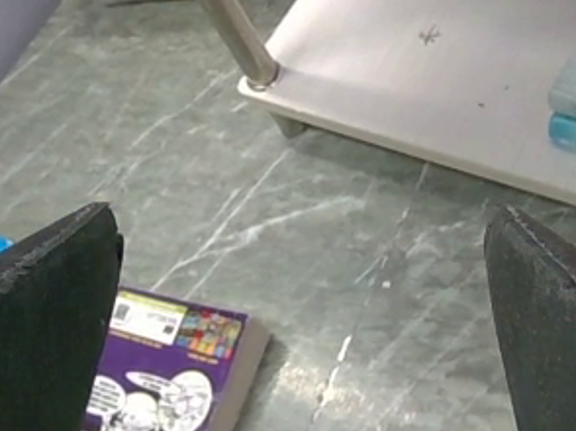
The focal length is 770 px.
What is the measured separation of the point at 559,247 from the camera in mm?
117

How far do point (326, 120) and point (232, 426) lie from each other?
8.59 inches

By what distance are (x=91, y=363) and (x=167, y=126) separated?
58.3cm

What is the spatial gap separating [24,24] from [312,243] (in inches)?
19.89

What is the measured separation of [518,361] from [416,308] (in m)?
0.403

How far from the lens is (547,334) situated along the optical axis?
0.108 meters

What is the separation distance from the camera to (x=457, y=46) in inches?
21.08

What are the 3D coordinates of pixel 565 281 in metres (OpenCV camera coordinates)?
(0.037, 0.009, 0.102)

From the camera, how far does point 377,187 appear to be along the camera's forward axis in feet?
1.911

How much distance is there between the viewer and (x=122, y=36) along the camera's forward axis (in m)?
0.798

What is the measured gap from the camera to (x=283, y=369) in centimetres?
54.1

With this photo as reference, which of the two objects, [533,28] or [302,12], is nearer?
[533,28]

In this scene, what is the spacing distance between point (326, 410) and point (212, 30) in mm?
399

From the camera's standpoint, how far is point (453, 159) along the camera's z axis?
19.53 inches

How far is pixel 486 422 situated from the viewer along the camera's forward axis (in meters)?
0.470

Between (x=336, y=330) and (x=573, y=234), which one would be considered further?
(x=336, y=330)

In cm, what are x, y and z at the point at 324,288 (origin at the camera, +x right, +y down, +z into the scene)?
(2.6, 5.1, 55.9)

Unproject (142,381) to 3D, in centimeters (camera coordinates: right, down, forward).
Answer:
(-10.0, 11.3, 55.2)

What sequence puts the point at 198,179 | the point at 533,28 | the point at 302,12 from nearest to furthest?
the point at 533,28 < the point at 302,12 < the point at 198,179

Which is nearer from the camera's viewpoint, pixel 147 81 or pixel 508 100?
pixel 508 100

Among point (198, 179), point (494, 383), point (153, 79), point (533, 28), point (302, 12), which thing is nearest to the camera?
point (494, 383)

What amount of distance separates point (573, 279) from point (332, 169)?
507 millimetres

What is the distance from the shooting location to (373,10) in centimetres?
58.5
